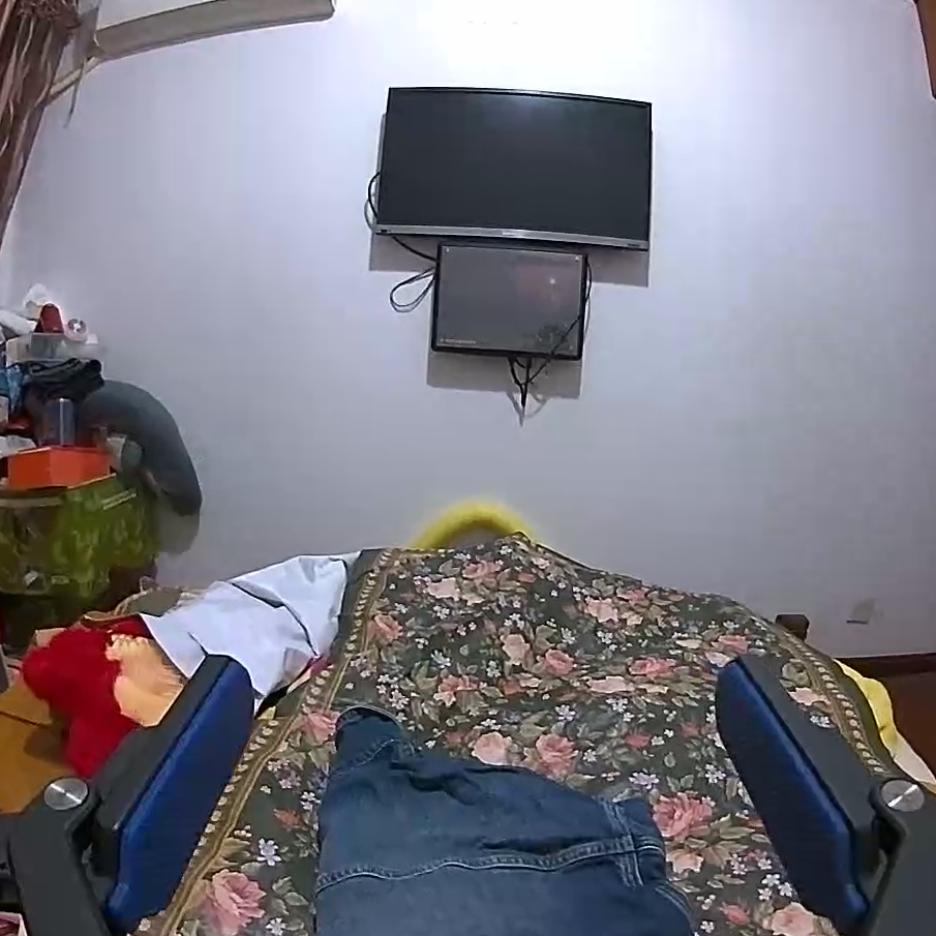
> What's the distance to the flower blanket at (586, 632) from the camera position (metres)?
0.965 metres
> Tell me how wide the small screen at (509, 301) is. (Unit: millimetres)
398 millimetres
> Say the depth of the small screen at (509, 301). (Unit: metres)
1.633 metres
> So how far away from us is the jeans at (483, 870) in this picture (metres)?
0.390 metres
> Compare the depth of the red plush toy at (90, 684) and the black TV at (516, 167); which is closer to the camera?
the red plush toy
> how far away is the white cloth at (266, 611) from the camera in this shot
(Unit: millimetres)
902 millimetres
